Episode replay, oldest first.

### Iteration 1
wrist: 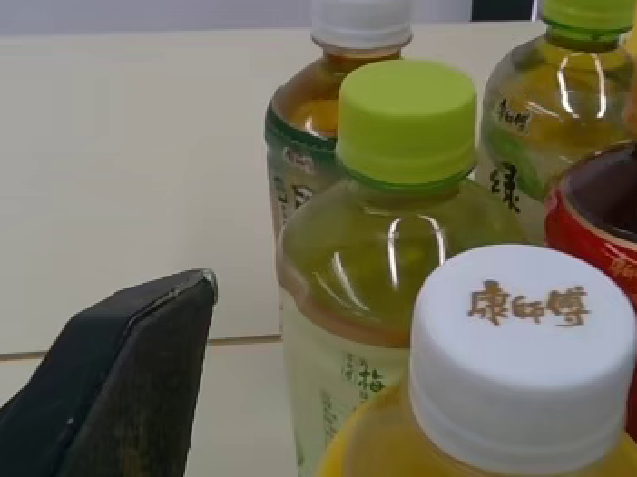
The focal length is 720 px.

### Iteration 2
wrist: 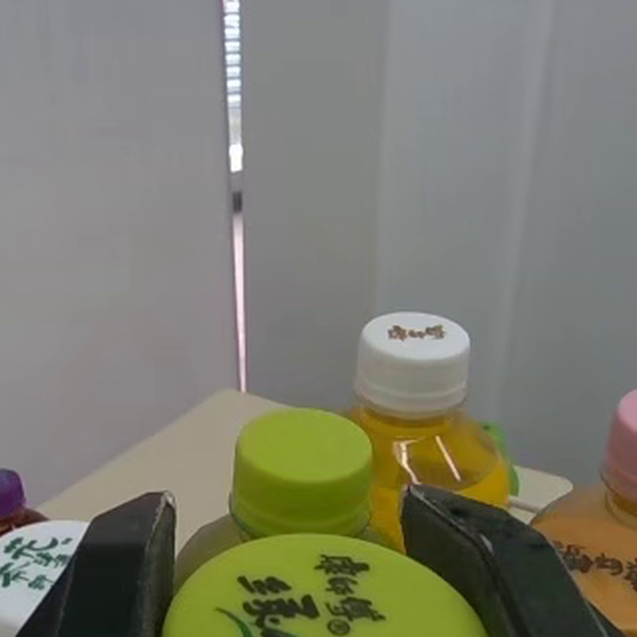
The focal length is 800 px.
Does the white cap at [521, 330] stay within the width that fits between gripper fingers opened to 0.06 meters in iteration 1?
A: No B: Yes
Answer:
B
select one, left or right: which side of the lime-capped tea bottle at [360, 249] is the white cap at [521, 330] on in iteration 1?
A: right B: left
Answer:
A
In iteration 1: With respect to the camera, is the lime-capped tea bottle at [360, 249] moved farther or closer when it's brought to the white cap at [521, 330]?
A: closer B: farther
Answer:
A
